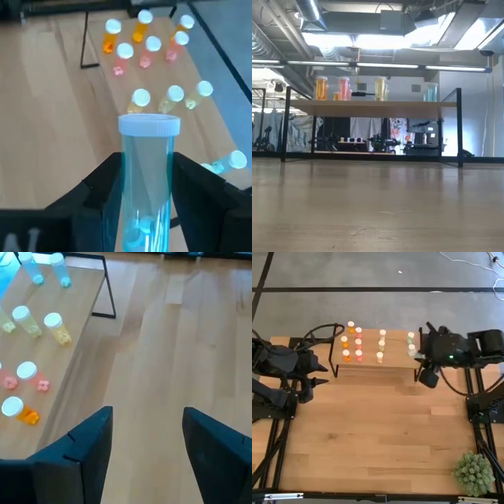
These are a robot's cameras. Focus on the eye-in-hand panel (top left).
How far does the upright green bottle at (150, 164) sit from the gripper fingertips? Tell me briefly.
Around 0.5 inches, I'd say.
